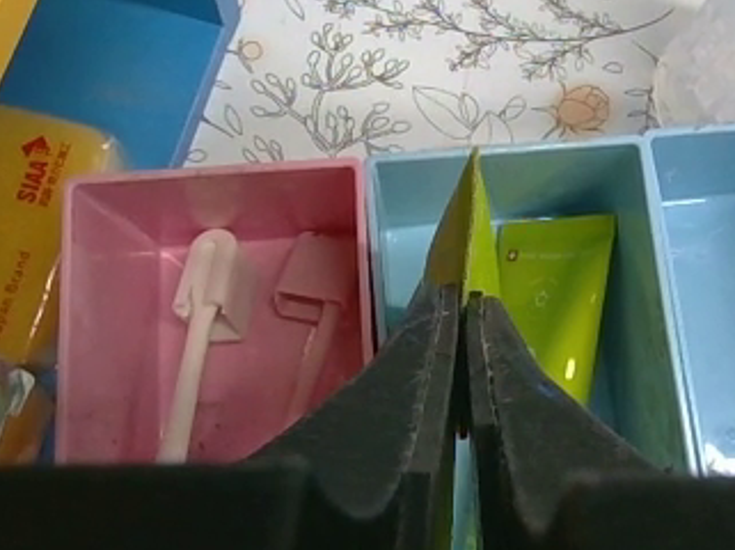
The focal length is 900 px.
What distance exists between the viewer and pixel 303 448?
86 millimetres

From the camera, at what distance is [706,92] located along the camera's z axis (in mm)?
265

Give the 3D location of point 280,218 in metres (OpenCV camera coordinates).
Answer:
(-0.025, -0.017, 0.266)

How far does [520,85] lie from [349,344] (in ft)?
0.364

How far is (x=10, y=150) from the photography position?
262 millimetres

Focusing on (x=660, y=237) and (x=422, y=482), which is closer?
(x=422, y=482)

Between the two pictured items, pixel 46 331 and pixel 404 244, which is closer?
pixel 46 331

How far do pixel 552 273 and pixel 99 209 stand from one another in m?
0.129

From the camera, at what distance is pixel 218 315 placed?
271 millimetres

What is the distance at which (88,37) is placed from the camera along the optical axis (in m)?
0.297

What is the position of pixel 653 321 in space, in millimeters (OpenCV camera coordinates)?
(76, 12, 232)

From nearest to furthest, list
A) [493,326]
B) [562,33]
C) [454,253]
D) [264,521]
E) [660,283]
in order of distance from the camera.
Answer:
[264,521] → [493,326] → [454,253] → [660,283] → [562,33]

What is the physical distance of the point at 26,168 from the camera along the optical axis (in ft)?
0.856

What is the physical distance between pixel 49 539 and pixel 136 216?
0.755ft

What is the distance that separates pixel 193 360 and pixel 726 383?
0.168 m

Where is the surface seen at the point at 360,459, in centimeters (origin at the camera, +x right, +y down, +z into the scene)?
(0.0, 1.6, 8.2)

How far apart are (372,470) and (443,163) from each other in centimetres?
16.4

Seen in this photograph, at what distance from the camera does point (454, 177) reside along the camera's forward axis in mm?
245

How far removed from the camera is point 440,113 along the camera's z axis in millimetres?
308

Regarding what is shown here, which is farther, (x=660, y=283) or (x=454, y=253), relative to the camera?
(x=660, y=283)

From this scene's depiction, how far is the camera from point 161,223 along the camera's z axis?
26.4cm

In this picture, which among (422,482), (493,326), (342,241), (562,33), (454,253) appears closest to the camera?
(422,482)

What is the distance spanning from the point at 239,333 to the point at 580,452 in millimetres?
203
